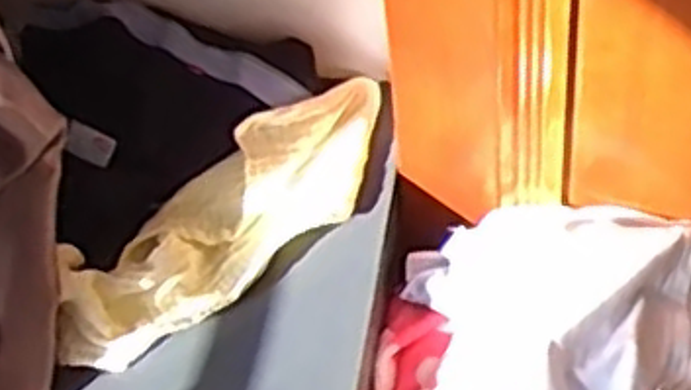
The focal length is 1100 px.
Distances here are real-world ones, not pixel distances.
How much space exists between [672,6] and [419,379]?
1.328ft

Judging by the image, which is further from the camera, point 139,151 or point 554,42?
point 139,151

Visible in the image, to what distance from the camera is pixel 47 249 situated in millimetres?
969

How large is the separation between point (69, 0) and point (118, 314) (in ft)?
1.112

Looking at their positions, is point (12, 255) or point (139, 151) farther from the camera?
point (139, 151)

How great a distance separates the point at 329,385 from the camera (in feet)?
3.074

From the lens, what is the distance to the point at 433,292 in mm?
1038

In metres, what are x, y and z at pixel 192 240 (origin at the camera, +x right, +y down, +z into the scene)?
(-0.139, 0.041, 1.021)

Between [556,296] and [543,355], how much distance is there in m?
0.056

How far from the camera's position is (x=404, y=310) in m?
1.040

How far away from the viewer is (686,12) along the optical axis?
2.828 ft

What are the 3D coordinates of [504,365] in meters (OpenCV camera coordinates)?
(0.142, 0.153, 0.980)

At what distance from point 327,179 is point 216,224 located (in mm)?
113

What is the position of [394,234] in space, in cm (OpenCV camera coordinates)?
(4.7, 3.8, 105.4)

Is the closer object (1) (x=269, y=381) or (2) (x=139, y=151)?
(1) (x=269, y=381)

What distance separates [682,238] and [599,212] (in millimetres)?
79

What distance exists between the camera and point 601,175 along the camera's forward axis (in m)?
1.003

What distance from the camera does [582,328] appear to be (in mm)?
960

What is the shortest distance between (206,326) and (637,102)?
1.414 feet

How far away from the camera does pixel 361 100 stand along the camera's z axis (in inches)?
42.34

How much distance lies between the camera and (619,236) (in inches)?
39.41
